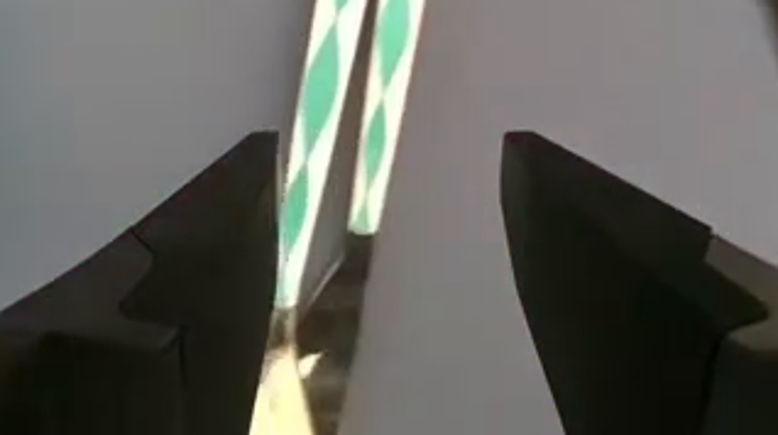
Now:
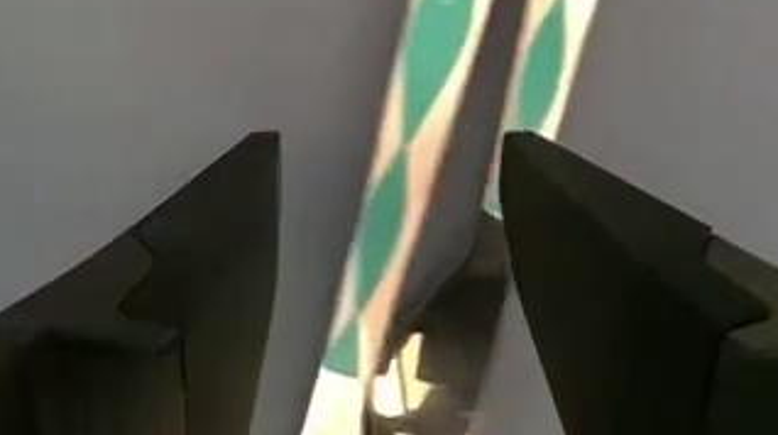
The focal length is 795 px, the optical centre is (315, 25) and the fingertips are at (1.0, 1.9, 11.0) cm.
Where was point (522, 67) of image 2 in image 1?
[365, 136]
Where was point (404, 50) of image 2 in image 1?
[301, 105]
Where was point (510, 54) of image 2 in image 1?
[358, 126]
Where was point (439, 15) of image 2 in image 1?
[318, 88]
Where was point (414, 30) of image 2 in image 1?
[305, 94]
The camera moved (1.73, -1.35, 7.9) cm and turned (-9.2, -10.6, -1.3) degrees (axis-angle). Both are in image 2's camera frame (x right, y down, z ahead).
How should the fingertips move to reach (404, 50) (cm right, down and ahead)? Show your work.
In image 1: (301, 105)
Lens distortion: small
With the camera's turn undone = (301, 105) rotated by (9.2, 10.6, 1.3) degrees = (449, -22)
Shift in y = -22 - 50 = -72 px
Pixels from centre = -22 - 25 = -47 px
Depth = (focal length * move down - pixels from centre * move ahead) / shift = (795 * (-1.35) - (-47) * 7.9) / (-72) = (-1073.25 - (-371.3)) / (-72) = -701.95 / (-72) = 9.7 cm
Right of the camera = (x - centre x) * depth / focal length = (404 - 315) * 9.7 / 795 = 1.1 cm
Down from the camera = (y - centre y) * depth / focal length = (50 - 25) * 9.7 / 795 = 0.3 cm
Offset = (right, down, depth) - fingertips = (1.1, 0.3, 9.7) - (1.0, 1.9, 11.0) = (0.1, -1.6, -1.3) cm
Would closing now pinch that exact spot? no
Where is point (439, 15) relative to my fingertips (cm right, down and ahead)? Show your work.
In image 1: (318, 88)
Lens distortion: small
With the camera's turn undone = (318, 88) rotated by (9.2, 10.6, 1.3) degrees = (467, -39)
Shift in y = -39 - 15 = -54 px
Pixels from centre = -39 - 25 = -64 px
Depth = (focal length * move down - pixels from centre * move ahead) / shift = (795 * (-1.35) - (-64) * 7.9) / (-54) = (-1073.25 - (-505.6)) / (-54) = -567.65 / (-54) = 10.5 cm
Right of the camera = (x - centre x) * depth / focal length = (439 - 315) * 10.5 / 795 = 1.6 cm
Down from the camera = (y - centre y) * depth / focal length = (15 - 25) * 10.5 / 795 = -0.1 cm
Offset = (right, down, depth) - fingertips = (1.6, -0.1, 10.5) - (1.0, 1.9, 11.0) = (0.6, -2.0, -0.5) cm
Would closing now pinch that exact spot? no
